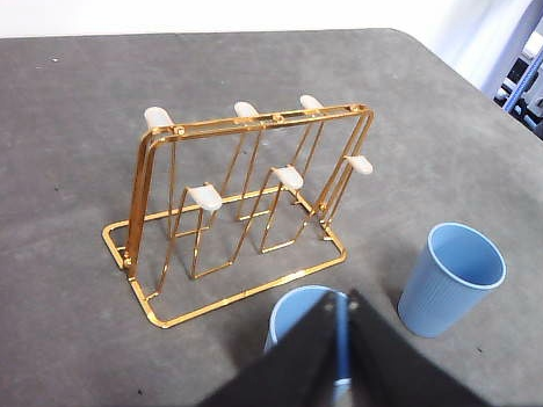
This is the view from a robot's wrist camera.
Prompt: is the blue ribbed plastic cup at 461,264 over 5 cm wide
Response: yep

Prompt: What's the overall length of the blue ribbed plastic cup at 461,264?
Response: roughly 12.3 cm

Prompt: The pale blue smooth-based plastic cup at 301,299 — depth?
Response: roughly 41.2 cm

